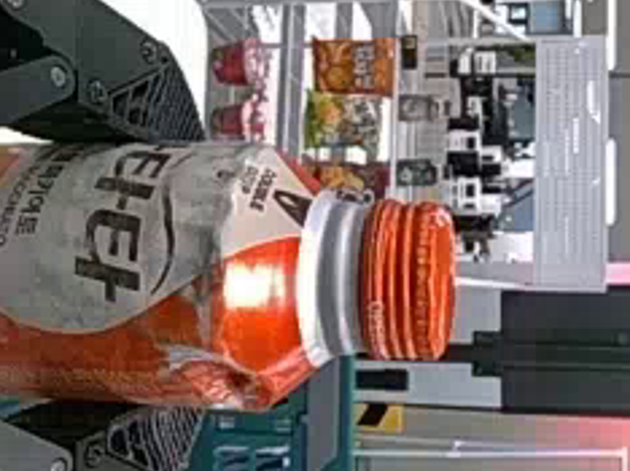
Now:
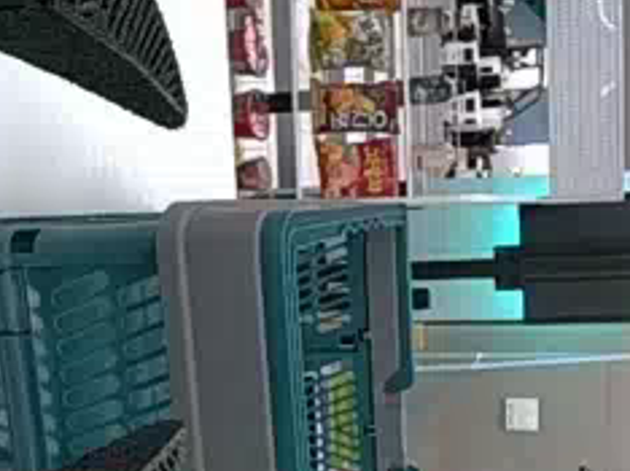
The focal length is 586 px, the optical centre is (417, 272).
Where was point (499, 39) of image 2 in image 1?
[501, 130]
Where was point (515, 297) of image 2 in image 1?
[493, 384]
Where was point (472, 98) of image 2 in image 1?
[472, 184]
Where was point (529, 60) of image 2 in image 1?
[530, 151]
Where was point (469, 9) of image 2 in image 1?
[474, 101]
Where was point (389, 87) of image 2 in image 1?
[379, 167]
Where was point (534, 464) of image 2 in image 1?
out of view
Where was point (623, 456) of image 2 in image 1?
out of view
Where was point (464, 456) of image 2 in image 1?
out of view
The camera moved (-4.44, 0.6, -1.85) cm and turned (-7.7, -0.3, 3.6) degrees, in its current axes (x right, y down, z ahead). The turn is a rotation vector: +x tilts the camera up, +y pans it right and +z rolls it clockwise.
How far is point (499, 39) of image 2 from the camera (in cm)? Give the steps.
Same point in image 1: (501, 130)
Lens distortion: small
With the camera's turn undone = (501, 130) rotated by (7.7, 0.3, -3.6) degrees = (496, 38)
Shift in x = 496 - 499 = -3 px, too small to triangulate
Depth ≈ 733.0 cm
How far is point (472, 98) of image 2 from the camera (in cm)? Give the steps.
Same point in image 1: (472, 184)
Lens distortion: small
With the camera's turn undone = (472, 184) rotated by (7.7, 0.3, -3.6) degrees = (468, 98)
Shift in x = 468 - 472 = -4 px, too small to triangulate
Depth ≈ 753.7 cm
